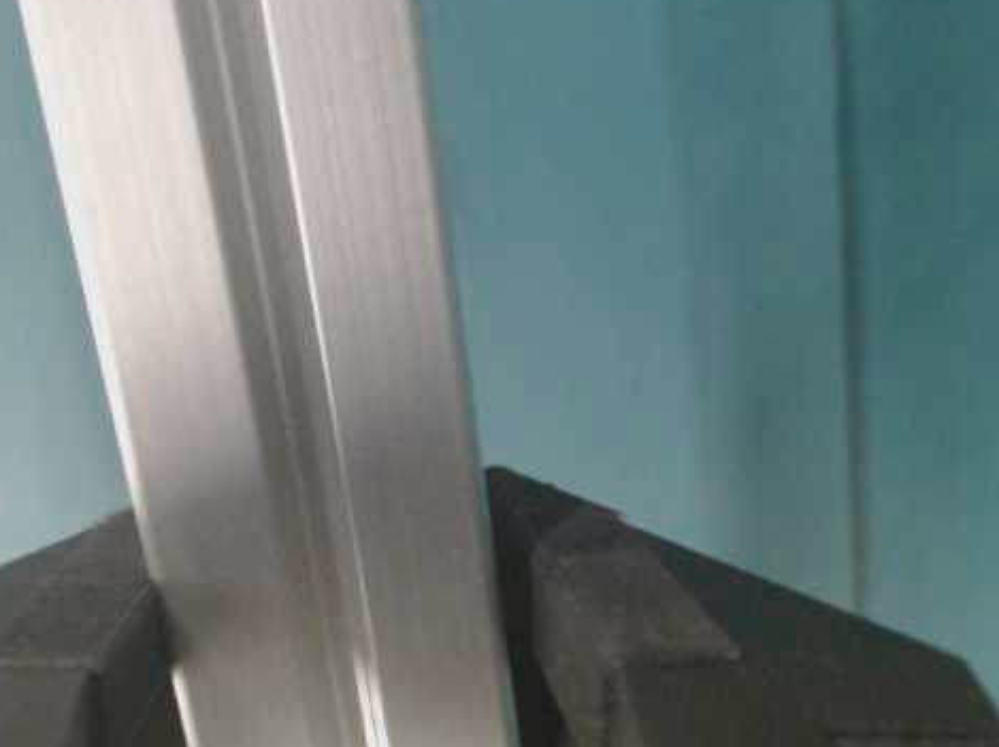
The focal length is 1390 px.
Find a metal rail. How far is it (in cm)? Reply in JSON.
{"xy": [228, 45], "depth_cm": 10.9}
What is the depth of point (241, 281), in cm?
11.4
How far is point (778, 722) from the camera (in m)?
0.082
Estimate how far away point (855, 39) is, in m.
0.430
